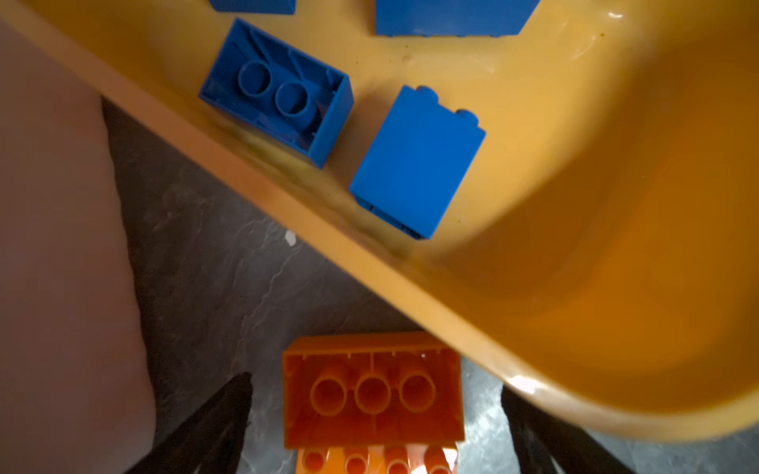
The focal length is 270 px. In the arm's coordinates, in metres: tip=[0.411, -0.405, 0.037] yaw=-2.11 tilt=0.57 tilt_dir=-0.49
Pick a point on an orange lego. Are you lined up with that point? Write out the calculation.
Orange lego: at (372, 389)
Going straight down, the gripper lands at: (374, 386)
Offset right in the image ≈ -0.001 m
Offset up in the image ≈ -0.003 m
Image right, in the arm's axes = (cos(yaw), sin(yaw)) = (cos(-2.11), sin(-2.11)) = (-0.513, -0.858)
Image up, in the arm's axes = (-sin(yaw), cos(yaw)) = (0.858, -0.513)
Move = offset right × image right + offset up × image up = -0.001 × (-0.513, -0.858) + (-0.003) × (0.858, -0.513) = (-0.002, 0.002) m
Goal = tip + move = (0.411, -0.405) + (-0.002, 0.002) = (0.409, -0.403) m
Distance to move = √((-0.002)² + 0.002²) = 0.003 m
Lined up (within 0.02 m)? 0.003 < 0.02, so yes
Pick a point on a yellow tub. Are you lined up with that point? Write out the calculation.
Yellow tub: at (583, 275)
Going straight down, the gripper lands at: (374, 386)
Offset right in the image ≈ 0.086 m
Offset up in the image ≈ 0.036 m
Image right, in the arm's axes = (cos(yaw), sin(yaw)) = (cos(-2.11), sin(-2.11)) = (-0.513, -0.858)
Image up, in the arm's axes = (-sin(yaw), cos(yaw)) = (0.858, -0.513)
Move = offset right × image right + offset up × image up = 0.086 × (-0.513, -0.858) + 0.036 × (0.858, -0.513) = (-0.013, -0.092) m
Goal = tip + move = (0.411, -0.405) + (-0.013, -0.092) = (0.398, -0.497) m
Distance to move = √((-0.013)² + (-0.092)²) = 0.093 m
Lined up (within 0.02 m)? 0.093 ≥ 0.02, so no
